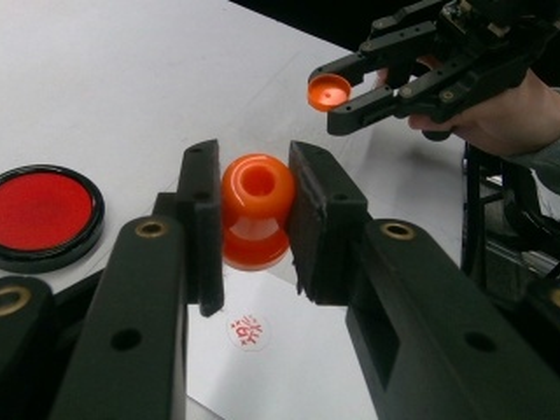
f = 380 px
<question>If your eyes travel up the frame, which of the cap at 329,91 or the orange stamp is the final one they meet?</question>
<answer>the cap</answer>
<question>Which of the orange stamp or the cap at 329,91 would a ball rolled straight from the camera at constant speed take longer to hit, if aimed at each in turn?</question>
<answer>the cap</answer>
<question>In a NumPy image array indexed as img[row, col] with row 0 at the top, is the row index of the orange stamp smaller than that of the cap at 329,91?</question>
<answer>no</answer>
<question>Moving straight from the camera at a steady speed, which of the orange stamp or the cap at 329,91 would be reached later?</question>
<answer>the cap</answer>
